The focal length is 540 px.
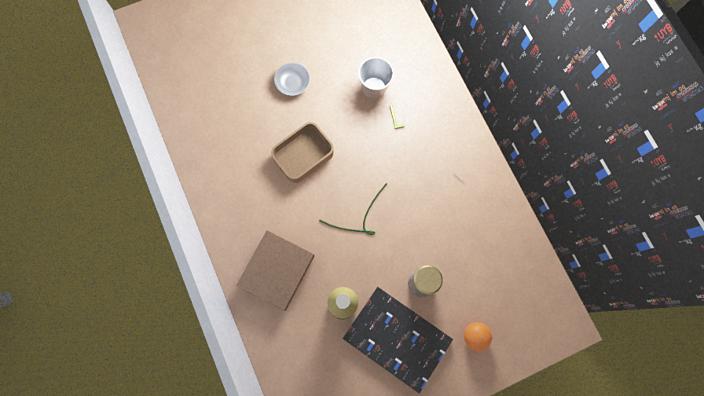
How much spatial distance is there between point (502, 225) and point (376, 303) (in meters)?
0.383

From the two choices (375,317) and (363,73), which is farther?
(363,73)

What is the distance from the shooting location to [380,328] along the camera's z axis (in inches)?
51.08

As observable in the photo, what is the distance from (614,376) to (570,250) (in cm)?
70.5

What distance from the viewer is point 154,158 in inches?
47.33

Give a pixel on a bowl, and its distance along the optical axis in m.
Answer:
(292, 78), 1.462 m

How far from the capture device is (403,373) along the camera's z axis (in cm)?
127.4

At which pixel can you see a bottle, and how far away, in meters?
(342, 302), 1.127 meters

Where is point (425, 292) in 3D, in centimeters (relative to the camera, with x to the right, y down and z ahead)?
(16.6, 21.4, 122.0)

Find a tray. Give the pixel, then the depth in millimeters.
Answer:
(302, 152), 1415 millimeters

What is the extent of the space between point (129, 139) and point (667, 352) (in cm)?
237.4

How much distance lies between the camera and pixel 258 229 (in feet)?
4.486

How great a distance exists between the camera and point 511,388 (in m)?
2.099

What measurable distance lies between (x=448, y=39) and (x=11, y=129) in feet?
6.099

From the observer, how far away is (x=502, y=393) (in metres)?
2.094

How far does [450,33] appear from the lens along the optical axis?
196.6cm

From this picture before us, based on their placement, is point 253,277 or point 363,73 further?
point 363,73

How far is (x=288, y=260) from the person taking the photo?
1.311 metres

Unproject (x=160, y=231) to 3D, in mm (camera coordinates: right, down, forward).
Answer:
(-785, 137, 2212)

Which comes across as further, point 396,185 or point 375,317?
point 396,185

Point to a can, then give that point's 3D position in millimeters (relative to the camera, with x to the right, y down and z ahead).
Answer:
(425, 281), at (167, 190, 1224)
